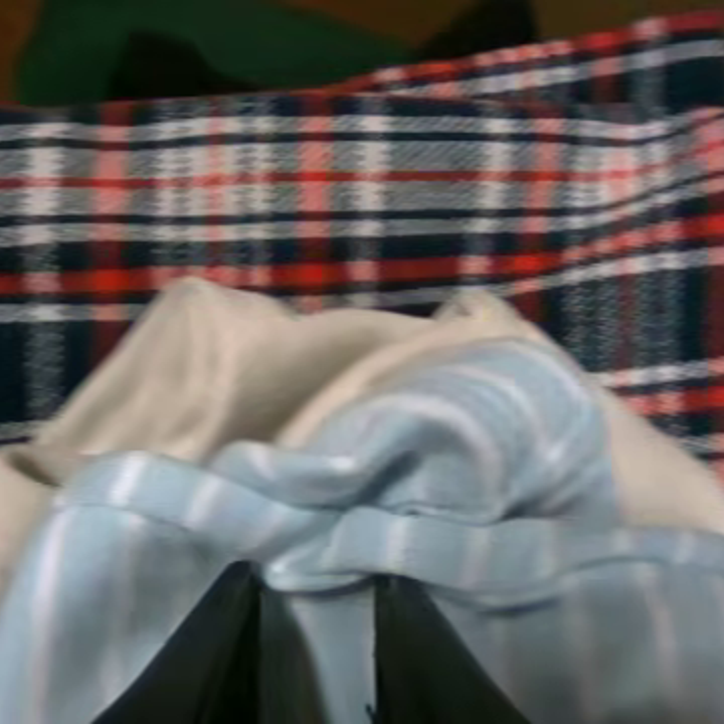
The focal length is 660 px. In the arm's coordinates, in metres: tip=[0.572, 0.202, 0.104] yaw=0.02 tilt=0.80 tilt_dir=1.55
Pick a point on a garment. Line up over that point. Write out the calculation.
Garment: at (230, 371)
Going straight down, the gripper lands at: (316, 594)
Error right in the picture ≈ -0.015 m
Error up in the picture ≈ 0.036 m
Picture right, in the arm's axes = (cos(yaw), sin(yaw)) = (cos(0.02), sin(0.02)) = (1.000, 0.020)
Picture up, in the arm's axes = (-sin(yaw), cos(yaw)) = (-0.020, 1.000)
Move = error right × picture right + error up × picture up = -0.015 × (1.000, 0.020) + 0.036 × (-0.020, 1.000) = (-0.016, 0.036) m
New position = tip + move = (0.572, 0.202) + (-0.016, 0.036) = (0.556, 0.238) m
Distance to move = √((-0.016)² + 0.036²) = 0.039 m
Lined up to begin with (within 0.02 m)? 0.039 ≥ 0.02, so no
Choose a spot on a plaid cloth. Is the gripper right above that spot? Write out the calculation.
Plaid cloth: at (654, 212)
Going straight down, the gripper lands at: (316, 594)
Error right in the picture ≈ 0.072 m
Error up in the picture ≈ 0.077 m
Picture right, in the arm's axes = (cos(yaw), sin(yaw)) = (cos(0.02), sin(0.02)) = (1.000, 0.020)
Picture up, in the arm's axes = (-sin(yaw), cos(yaw)) = (-0.020, 1.000)
Move = error right × picture right + error up × picture up = 0.072 × (1.000, 0.020) + 0.077 × (-0.020, 1.000) = (0.070, 0.078) m
New position = tip + move = (0.572, 0.202) + (0.070, 0.078) = (0.642, 0.280) m
Distance to move = √(0.070² + 0.078²) = 0.105 m
Lined up (within 0.02 m)? 0.105 ≥ 0.02, so no
